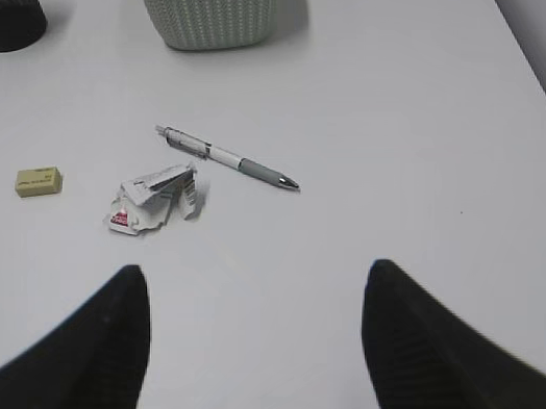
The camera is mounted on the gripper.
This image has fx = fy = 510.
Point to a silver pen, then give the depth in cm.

x=227, y=157, 44 centimeters

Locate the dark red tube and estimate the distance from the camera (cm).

can't see any dark red tube

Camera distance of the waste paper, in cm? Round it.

40 centimeters

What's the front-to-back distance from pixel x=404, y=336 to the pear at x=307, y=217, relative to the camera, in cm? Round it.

pear not visible

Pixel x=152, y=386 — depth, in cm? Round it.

33 centimeters

